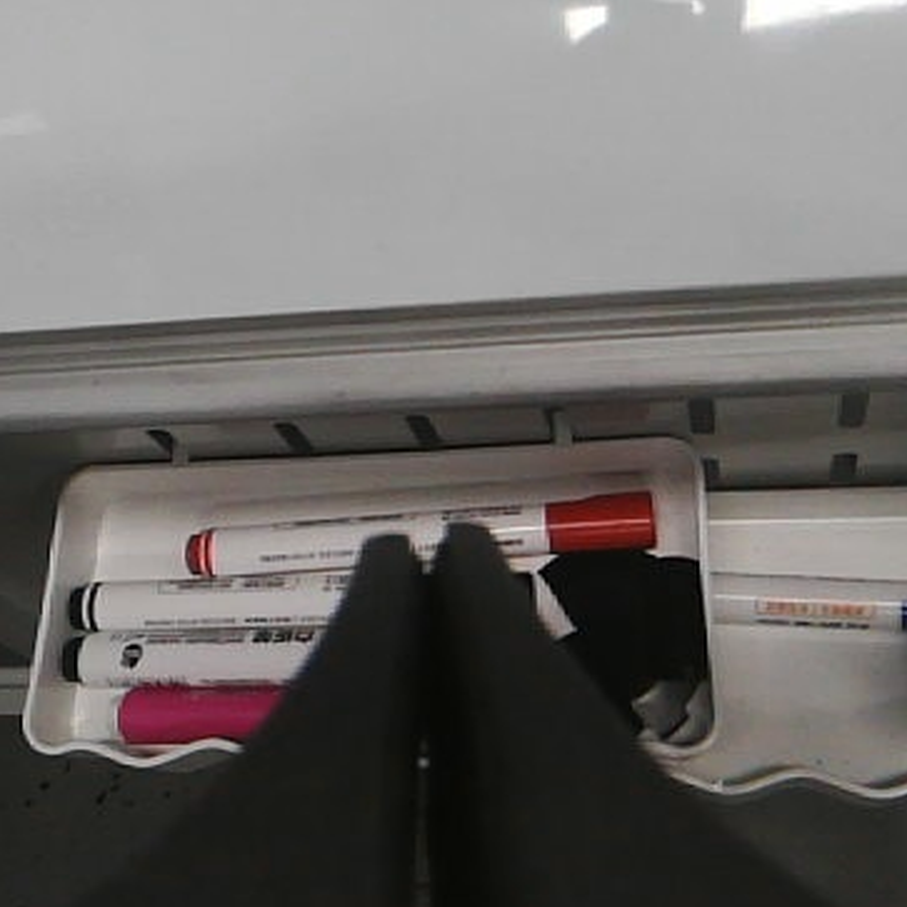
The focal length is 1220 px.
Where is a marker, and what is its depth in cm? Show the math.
Pixel: (610, 520)
Edge pixels: (185, 551), (653, 519)
Span in the image = sqrt((653 - 185)^2 + (551 - 519)^2) = 469 px
Real span ≈ 14.2 cm
Distance = focal length * real span / span in the image = 1220 * 14.2 / 469 = 36.9 cm
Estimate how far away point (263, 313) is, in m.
0.224
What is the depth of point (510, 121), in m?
0.205
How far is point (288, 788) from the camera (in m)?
0.073
